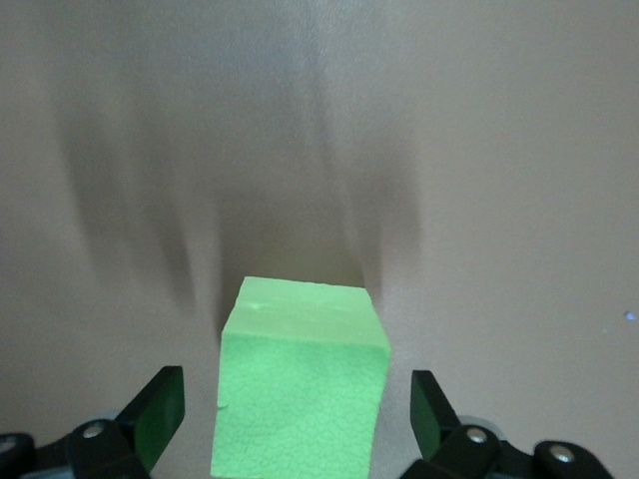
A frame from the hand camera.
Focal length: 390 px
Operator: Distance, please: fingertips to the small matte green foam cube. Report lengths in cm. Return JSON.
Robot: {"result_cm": 4}
